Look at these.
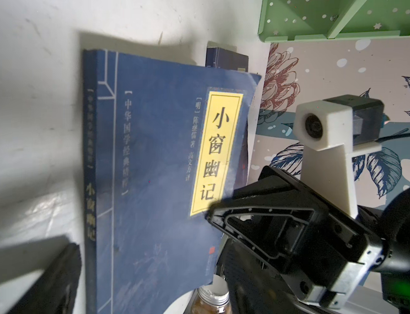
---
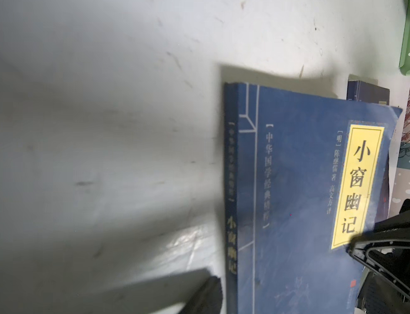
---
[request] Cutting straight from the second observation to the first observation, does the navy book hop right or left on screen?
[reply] left
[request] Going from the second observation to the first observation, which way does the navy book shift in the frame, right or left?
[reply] left
